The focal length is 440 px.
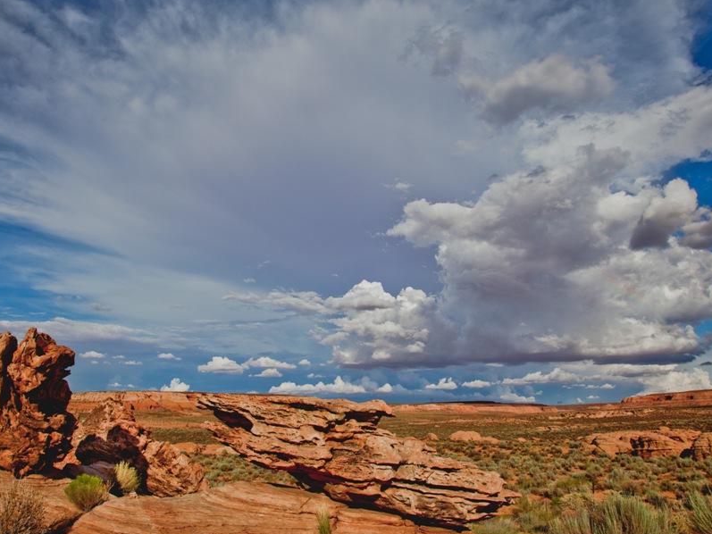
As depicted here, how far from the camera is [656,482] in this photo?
21886 millimetres

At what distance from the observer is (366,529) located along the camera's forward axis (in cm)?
1140

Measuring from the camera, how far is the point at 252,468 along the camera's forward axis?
28.4 m

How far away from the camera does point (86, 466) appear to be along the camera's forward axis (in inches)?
523

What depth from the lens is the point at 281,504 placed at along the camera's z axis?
11892mm

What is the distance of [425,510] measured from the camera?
11.5 metres

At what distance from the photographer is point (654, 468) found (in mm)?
25766

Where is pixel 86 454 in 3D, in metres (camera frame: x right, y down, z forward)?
(-8.90, 6.24, 14.43)

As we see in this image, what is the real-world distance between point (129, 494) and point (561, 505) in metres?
16.1

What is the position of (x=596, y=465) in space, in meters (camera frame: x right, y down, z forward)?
(15.23, 12.67, 27.59)

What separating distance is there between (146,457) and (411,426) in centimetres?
6412

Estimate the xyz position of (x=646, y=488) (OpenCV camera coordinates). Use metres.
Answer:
(13.51, 10.38, 20.23)

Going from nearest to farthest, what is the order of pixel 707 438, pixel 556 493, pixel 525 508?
pixel 525 508
pixel 556 493
pixel 707 438

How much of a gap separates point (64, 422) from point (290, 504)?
7333 mm

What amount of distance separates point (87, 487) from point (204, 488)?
396cm

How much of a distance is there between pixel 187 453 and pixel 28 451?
2427 centimetres

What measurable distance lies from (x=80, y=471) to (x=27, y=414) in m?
2.28

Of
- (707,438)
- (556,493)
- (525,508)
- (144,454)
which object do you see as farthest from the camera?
(707,438)

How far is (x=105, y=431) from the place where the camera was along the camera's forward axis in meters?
14.8

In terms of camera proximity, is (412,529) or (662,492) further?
(662,492)

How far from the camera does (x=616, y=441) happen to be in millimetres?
35217

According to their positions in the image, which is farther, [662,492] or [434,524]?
[662,492]

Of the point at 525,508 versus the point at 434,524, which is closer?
the point at 434,524
